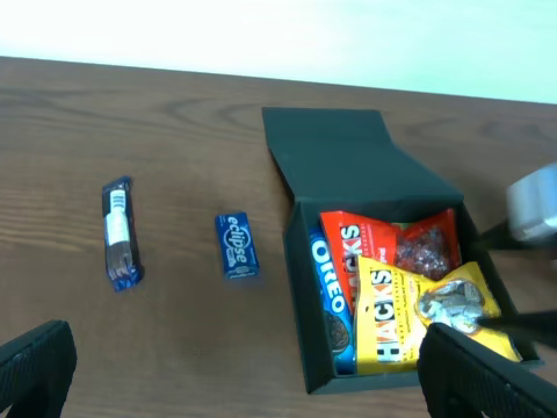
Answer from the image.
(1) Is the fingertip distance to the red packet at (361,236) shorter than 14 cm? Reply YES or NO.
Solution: NO
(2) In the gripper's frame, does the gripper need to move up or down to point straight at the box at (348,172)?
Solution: down
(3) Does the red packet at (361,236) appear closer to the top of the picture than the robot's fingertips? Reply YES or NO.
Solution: YES
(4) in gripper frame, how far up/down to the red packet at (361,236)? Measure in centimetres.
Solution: down by 13.2 cm
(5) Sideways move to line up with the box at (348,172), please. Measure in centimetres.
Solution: right by 13.3 cm
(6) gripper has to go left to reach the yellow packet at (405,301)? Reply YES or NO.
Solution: NO
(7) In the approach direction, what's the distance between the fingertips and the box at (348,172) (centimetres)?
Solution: roughly 38.2 cm
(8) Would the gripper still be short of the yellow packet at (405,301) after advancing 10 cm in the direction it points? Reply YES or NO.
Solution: YES
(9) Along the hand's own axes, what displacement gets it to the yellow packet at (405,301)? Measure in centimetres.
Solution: right by 15.6 cm, down by 16.7 cm, forward by 21.7 cm
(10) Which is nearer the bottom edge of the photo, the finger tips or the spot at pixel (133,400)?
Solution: the spot at pixel (133,400)
